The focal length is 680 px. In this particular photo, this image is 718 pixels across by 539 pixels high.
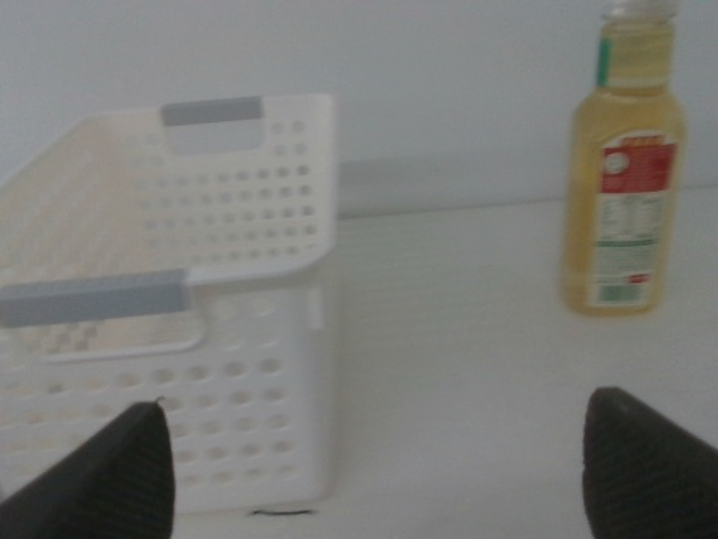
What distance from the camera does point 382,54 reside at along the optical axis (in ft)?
1.89

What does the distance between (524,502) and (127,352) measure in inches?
7.77

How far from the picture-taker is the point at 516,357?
43.0 centimetres

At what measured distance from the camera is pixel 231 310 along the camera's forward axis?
26.2 cm

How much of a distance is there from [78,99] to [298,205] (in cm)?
23.5

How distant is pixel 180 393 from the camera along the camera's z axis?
0.942 feet

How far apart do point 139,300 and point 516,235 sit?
0.40m

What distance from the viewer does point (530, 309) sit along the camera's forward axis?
1.568 ft

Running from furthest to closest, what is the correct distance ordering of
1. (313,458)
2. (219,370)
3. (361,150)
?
(361,150), (313,458), (219,370)

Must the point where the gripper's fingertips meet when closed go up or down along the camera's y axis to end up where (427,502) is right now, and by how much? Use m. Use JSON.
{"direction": "down", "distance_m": 0.083}

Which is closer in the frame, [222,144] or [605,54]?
[605,54]

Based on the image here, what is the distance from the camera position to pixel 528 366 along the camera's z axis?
0.42 meters

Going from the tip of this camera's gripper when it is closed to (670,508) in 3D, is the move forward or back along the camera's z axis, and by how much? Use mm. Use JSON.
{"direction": "back", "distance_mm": 29}

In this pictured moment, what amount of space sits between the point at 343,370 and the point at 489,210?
0.27 meters

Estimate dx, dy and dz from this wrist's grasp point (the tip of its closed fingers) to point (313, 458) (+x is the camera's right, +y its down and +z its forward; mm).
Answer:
(-25, 58, 199)

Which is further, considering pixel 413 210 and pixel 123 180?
pixel 413 210

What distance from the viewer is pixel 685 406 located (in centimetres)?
37.6

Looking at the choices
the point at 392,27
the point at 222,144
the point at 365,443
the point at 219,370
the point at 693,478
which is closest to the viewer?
the point at 693,478

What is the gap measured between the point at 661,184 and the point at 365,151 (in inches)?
11.08

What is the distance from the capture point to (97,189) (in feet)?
1.56

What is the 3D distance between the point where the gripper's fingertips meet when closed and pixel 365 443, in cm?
26.2

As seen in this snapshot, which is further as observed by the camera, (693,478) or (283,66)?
(283,66)

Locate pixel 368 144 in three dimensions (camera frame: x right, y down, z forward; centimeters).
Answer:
(0.9, -11.4, 61.5)

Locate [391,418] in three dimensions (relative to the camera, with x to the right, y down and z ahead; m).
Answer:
(0.018, 0.086, 0.390)

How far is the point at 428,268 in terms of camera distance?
0.55 meters

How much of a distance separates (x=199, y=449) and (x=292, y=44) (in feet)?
1.24

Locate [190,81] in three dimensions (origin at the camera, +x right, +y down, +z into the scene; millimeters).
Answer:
(-145, -161, 584)
